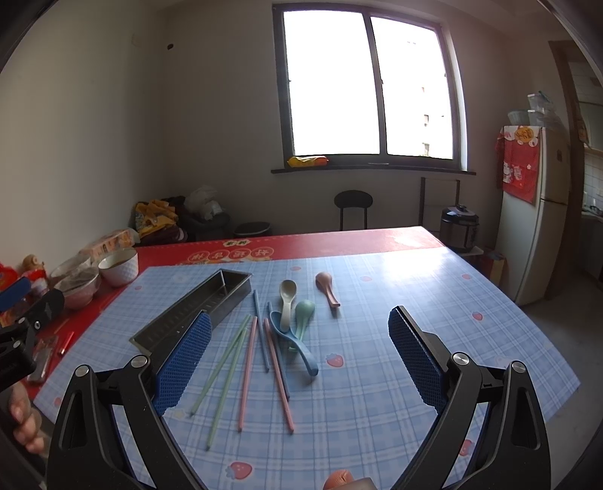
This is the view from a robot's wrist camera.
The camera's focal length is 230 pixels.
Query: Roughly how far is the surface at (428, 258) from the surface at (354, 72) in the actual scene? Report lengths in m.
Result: Approx. 1.48 meters
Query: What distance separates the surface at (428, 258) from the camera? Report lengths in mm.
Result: Approx. 587 millimeters
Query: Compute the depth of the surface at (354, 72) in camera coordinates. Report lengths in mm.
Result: Approx. 1281 millimeters
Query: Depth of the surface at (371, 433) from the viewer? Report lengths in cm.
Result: Approx. 20 centimeters
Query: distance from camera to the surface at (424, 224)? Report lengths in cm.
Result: Approx. 156 centimeters
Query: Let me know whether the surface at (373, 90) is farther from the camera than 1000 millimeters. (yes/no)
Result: Yes
